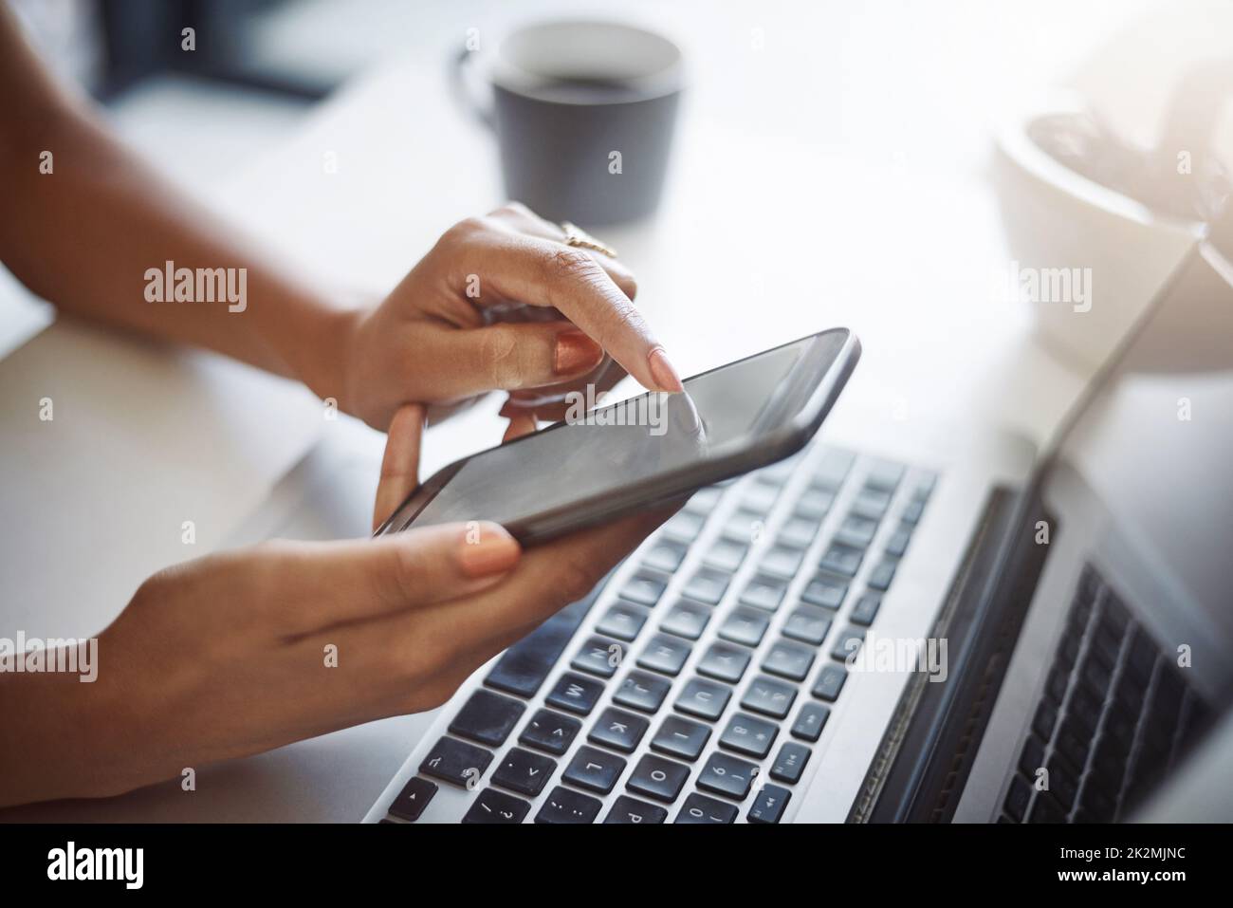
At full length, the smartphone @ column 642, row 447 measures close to 132 millimetres.
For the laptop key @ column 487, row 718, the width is 16 millimetres.
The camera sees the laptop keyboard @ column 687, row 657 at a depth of 470 millimetres.
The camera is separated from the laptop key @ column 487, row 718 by 449 millimetres.
